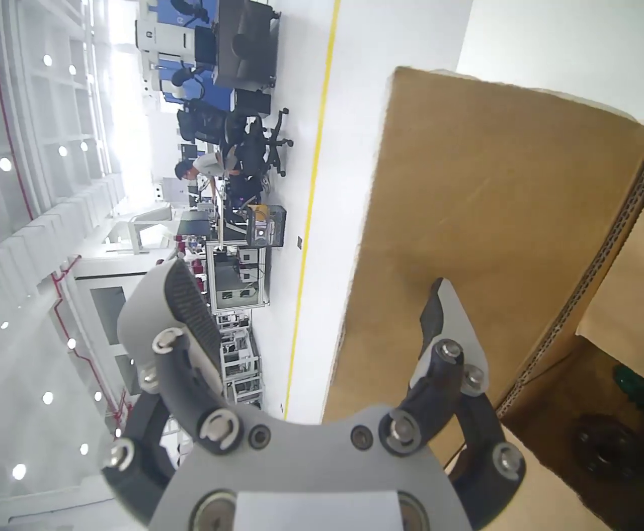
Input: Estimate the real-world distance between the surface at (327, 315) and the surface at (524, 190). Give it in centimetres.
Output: I get 202.0 centimetres.
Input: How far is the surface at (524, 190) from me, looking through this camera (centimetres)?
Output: It's roughly 9.8 centimetres from the lens.
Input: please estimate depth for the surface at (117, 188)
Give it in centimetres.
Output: Close to 618.8 centimetres.
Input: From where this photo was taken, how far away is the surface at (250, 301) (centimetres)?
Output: Its depth is about 369.5 centimetres.
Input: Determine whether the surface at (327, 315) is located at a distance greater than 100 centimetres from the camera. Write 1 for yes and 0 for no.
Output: 1
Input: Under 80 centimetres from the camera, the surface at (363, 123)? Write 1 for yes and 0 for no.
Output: 0
